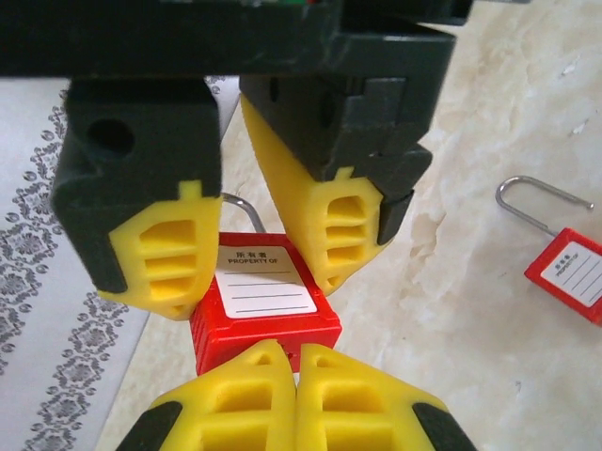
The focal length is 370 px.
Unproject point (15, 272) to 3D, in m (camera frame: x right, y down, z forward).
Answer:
(-0.385, 0.061, 0.504)

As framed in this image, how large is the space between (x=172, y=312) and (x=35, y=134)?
0.52 m

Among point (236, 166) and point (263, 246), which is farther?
point (236, 166)

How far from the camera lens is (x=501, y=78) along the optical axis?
0.31 meters

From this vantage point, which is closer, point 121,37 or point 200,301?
point 121,37

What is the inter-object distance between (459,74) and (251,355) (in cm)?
34.5

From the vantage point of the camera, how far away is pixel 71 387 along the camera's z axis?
57.9 centimetres

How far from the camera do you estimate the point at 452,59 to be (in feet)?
1.14

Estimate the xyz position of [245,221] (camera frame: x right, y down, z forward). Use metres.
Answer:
(-0.068, -0.010, 0.508)

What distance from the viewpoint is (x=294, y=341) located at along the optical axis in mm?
98

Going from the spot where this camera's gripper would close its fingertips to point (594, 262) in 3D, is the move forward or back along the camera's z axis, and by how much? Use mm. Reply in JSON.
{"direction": "forward", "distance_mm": 113}

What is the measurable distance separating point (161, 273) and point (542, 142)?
0.953 feet

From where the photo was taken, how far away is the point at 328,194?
0.246 feet

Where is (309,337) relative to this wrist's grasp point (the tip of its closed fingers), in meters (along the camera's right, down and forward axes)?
(0.003, -0.005, 0.006)

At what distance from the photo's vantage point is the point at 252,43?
0.04m

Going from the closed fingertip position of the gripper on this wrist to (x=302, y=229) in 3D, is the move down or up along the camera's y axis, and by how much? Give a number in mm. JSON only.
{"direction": "up", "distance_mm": 34}

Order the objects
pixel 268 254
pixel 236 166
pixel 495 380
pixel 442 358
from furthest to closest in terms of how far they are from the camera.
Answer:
1. pixel 236 166
2. pixel 442 358
3. pixel 495 380
4. pixel 268 254

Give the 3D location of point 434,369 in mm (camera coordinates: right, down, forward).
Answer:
(103, 104, 272)

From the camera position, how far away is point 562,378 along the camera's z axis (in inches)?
8.59

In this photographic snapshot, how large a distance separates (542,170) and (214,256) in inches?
10.59

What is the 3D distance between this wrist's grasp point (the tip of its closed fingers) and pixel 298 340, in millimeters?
7

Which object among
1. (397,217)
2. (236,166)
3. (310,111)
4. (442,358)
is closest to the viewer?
(310,111)

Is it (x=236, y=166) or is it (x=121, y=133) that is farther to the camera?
(x=236, y=166)

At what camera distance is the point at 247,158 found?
0.56 m

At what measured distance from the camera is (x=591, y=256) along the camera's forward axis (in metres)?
0.21

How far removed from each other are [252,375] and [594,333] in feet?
0.77
